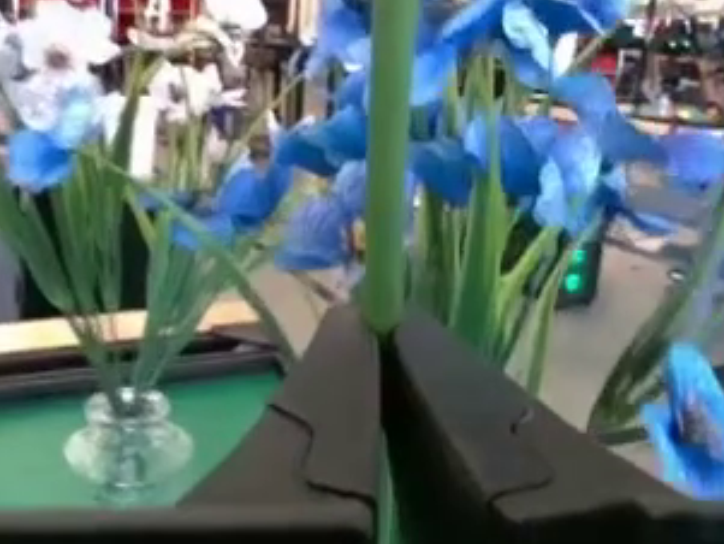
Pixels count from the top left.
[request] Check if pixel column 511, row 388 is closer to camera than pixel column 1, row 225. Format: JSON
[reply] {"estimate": true}
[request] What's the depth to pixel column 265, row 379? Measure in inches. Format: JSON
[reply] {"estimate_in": 28.3}
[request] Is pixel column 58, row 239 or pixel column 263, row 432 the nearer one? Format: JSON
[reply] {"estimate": "pixel column 263, row 432"}
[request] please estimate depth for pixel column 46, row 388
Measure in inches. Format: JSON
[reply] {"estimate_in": 25.5}
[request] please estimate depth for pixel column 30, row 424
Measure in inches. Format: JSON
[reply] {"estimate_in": 23.8}
